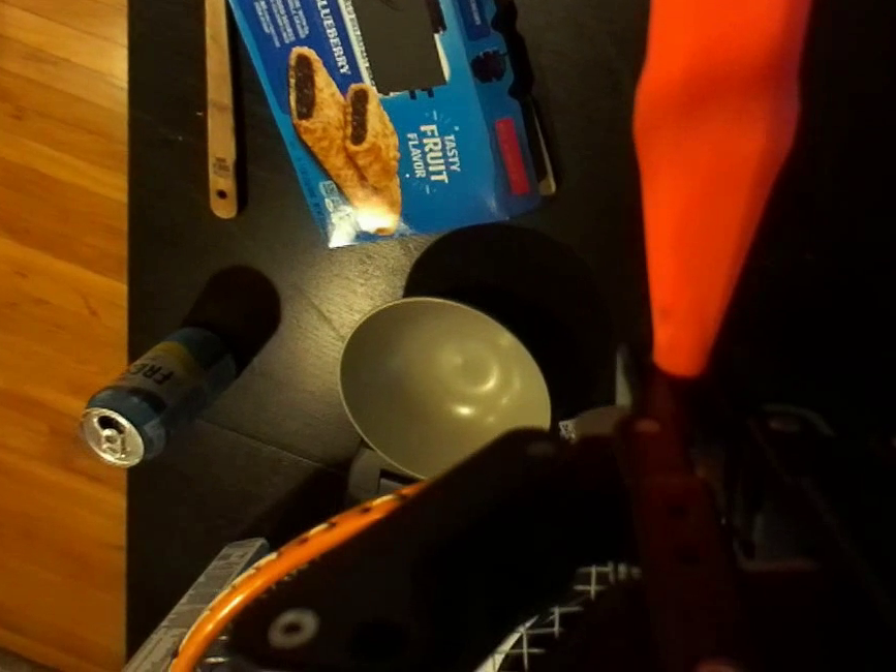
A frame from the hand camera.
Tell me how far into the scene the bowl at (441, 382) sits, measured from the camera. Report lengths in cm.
61.1 centimeters

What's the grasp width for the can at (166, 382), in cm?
6.2 centimeters

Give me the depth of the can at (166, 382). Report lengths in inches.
23.4 inches

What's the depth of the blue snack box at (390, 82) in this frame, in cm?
47.9 centimeters

